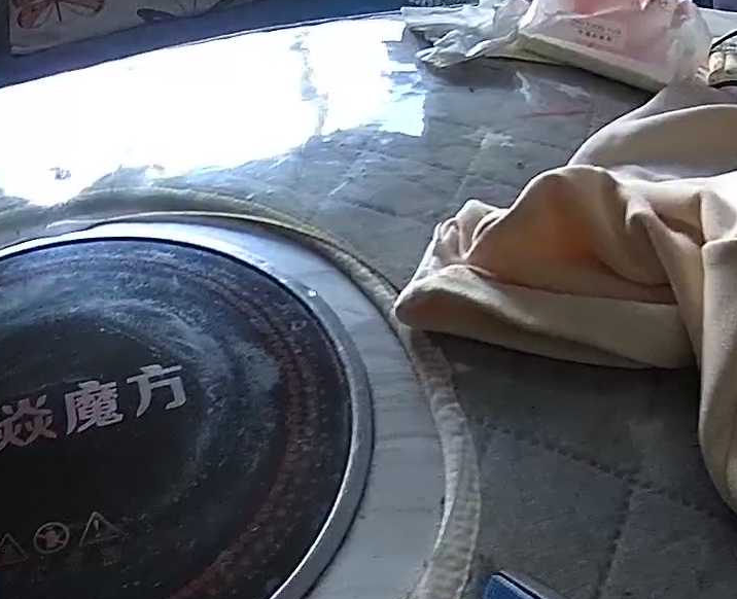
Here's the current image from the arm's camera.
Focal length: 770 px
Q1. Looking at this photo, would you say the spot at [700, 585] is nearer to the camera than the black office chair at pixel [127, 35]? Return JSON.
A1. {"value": null}

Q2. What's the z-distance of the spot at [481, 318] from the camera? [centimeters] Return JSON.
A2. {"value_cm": 28.0}

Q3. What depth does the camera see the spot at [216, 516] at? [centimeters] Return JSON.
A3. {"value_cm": 22.5}

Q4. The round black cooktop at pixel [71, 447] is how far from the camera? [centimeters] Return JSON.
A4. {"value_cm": 24.5}

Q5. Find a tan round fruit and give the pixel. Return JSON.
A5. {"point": null}

